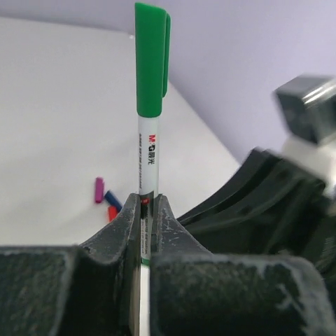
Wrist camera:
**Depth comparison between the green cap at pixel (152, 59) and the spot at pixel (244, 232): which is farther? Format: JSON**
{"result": "spot at pixel (244, 232)"}

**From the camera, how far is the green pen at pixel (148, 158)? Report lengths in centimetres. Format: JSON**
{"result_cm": 12.6}

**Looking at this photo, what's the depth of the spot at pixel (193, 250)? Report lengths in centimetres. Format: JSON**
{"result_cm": 7.8}

